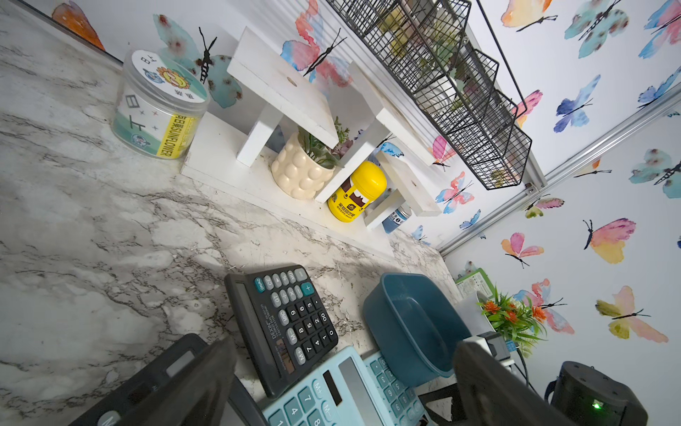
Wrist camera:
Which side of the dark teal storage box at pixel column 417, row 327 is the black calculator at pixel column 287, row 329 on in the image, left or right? Left
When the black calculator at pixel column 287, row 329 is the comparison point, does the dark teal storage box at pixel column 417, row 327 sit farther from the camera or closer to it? Farther
